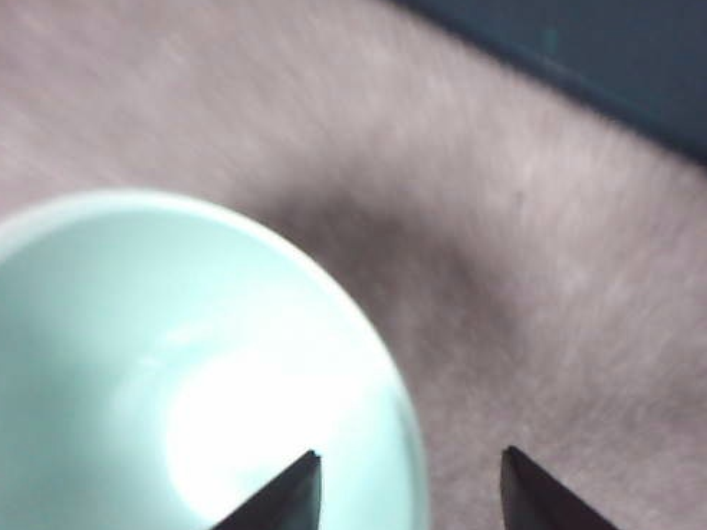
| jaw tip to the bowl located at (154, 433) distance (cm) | 9 |
